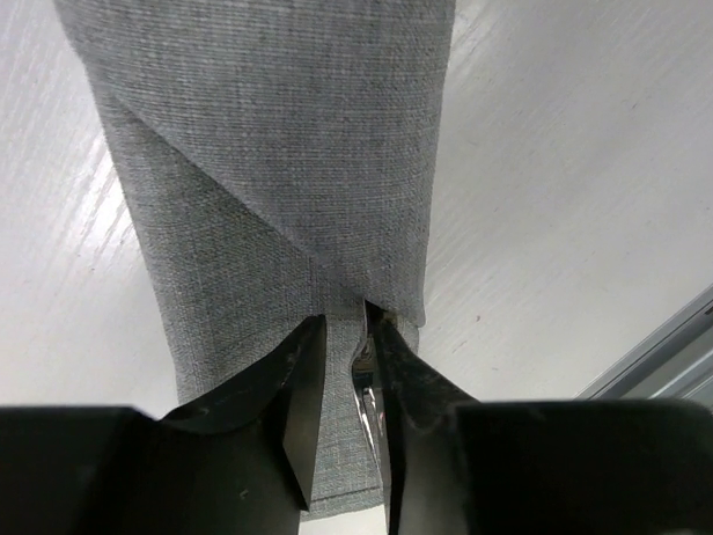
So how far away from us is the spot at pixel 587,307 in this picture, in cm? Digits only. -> 18.9
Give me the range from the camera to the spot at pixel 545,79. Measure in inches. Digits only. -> 5.3
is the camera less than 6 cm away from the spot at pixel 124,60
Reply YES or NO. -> NO
